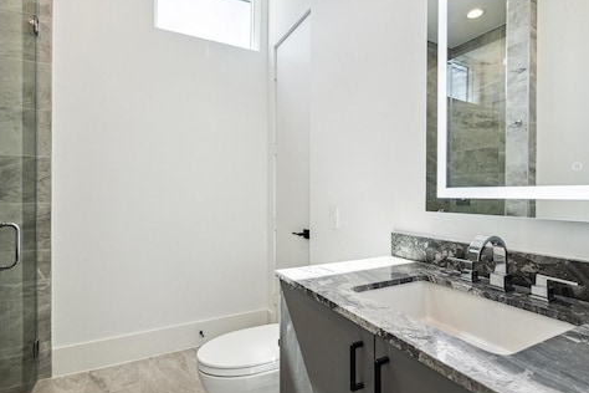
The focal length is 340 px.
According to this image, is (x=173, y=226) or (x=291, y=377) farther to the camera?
(x=173, y=226)

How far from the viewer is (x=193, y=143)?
261cm

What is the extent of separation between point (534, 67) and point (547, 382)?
3.01 ft

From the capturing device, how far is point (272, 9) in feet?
9.19

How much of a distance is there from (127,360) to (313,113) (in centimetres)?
211

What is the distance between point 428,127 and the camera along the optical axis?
4.52 feet

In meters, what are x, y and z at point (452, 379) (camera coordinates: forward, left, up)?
(0.59, -0.28, -0.32)

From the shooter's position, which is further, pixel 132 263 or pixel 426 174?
pixel 132 263

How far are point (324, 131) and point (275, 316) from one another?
1549 millimetres

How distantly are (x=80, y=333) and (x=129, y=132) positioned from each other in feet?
4.55

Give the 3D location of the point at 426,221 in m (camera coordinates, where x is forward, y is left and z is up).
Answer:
(1.39, -0.55, -0.11)

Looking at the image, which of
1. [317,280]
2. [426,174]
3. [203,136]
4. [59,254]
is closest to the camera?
[317,280]

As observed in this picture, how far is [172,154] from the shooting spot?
2534 millimetres

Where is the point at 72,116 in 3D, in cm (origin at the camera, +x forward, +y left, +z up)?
(223, 145, 52)

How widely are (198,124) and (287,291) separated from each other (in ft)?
5.91

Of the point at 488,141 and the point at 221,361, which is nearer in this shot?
the point at 488,141

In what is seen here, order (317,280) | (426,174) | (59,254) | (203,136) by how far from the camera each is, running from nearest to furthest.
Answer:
(317,280)
(426,174)
(59,254)
(203,136)

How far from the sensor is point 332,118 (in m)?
2.01

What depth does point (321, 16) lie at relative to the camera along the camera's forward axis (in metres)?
2.13

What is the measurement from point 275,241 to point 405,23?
6.08ft

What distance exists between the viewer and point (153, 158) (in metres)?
2.47

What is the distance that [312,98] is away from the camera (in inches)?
87.5

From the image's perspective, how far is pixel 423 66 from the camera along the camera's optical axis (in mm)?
1402
